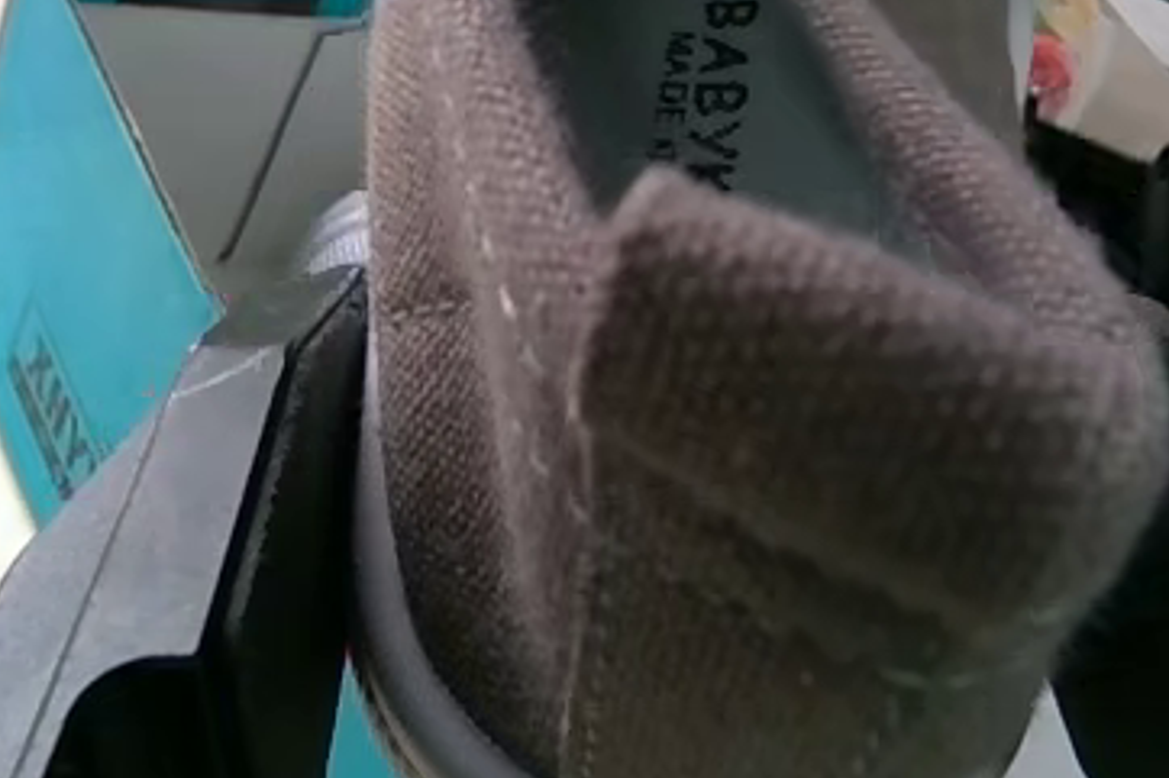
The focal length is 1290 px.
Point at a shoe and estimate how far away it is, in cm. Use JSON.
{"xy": [766, 450], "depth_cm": 5.4}
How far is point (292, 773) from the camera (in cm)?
7.0
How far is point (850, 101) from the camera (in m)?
0.083
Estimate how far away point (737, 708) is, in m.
0.064
